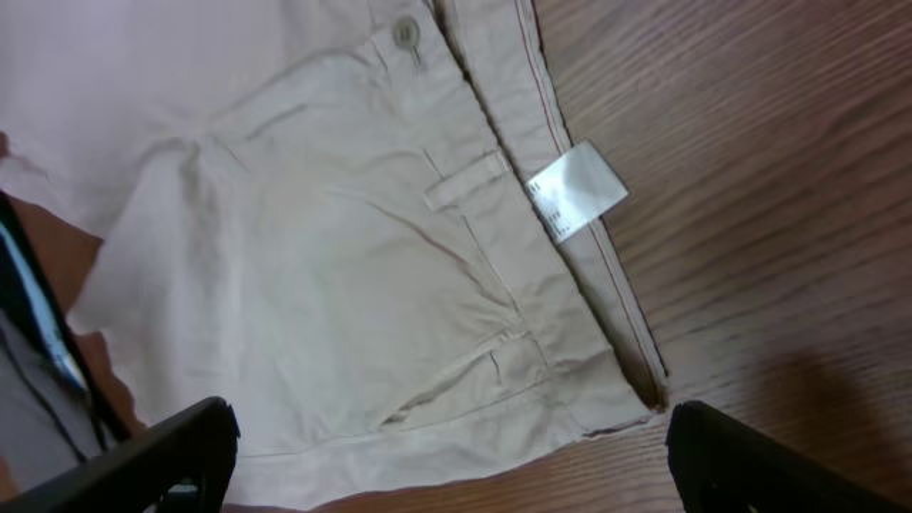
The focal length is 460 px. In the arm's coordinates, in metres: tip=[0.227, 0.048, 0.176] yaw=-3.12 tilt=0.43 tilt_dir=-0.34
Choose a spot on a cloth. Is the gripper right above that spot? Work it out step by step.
Cloth: at (331, 284)
Where the gripper would land: (582, 236)
Error right in the picture ≈ -0.175 m
Error up in the picture ≈ -0.055 m
Picture right, in the arm's axes = (cos(yaw), sin(yaw)) = (cos(-3.12), sin(-3.12)) = (-1.000, -0.022)
Picture up, in the arm's axes = (-sin(yaw), cos(yaw)) = (0.022, -1.000)
Move = error right * picture right + error up * picture up = -0.175 * (-1.000, -0.022) + (-0.055) * (0.022, -1.000) = (0.174, 0.059) m
Target = tip + move = (0.227, 0.048) + (0.174, 0.059) = (0.401, 0.107) m
Distance to move = sqrt(0.174^2 + 0.059^2) = 0.184 m
Lined up (within 0.02 m)? 0.184 >= 0.02, so no
